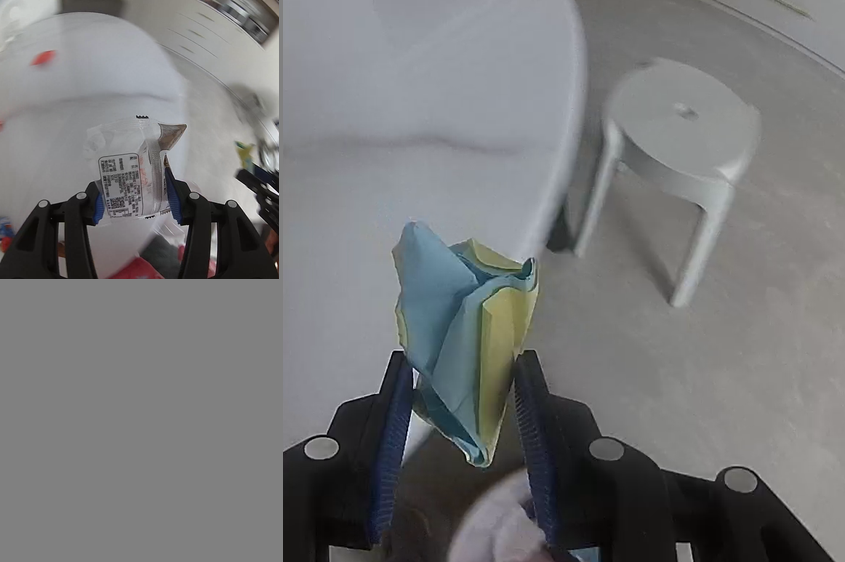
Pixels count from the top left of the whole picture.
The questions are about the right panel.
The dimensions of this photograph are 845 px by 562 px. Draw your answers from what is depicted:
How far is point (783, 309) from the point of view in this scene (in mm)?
1046

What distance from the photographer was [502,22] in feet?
1.217

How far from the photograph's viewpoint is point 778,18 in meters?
1.432

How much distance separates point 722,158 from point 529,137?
1.641 ft

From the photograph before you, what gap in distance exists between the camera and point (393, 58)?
0.351 meters

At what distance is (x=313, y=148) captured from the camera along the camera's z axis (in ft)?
1.009

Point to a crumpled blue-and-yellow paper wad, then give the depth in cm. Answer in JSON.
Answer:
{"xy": [464, 335], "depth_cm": 11.1}

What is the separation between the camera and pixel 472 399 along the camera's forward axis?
4.48 inches

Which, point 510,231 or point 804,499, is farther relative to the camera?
point 804,499

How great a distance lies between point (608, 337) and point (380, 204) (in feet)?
2.564

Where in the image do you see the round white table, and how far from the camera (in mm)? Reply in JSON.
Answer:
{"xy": [391, 15], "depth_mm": 383}

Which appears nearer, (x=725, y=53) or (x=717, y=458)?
(x=717, y=458)

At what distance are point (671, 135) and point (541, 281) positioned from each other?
1.594 feet

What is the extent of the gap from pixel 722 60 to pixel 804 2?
18.36 inches

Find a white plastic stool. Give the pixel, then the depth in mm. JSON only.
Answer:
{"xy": [675, 139], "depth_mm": 715}

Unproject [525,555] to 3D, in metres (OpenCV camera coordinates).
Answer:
(-0.029, 0.353, 0.498)

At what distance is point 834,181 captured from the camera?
1.220m

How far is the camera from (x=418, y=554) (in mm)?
771

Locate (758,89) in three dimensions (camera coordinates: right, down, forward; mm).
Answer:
(720, -639, 1372)

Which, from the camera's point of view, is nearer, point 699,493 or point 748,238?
point 699,493
